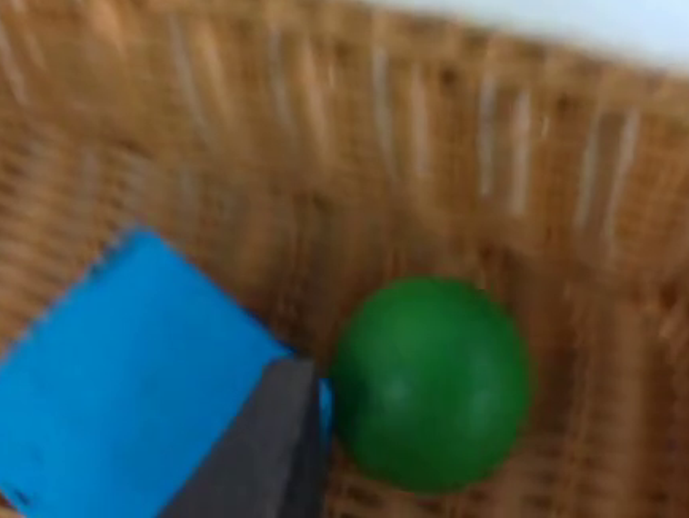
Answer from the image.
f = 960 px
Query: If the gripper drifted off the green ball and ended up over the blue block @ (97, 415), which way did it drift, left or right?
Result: left
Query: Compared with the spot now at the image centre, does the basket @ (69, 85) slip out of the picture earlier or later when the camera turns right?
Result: earlier
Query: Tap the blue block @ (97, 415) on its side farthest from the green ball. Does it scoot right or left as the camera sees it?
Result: right
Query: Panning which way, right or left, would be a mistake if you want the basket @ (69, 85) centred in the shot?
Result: right
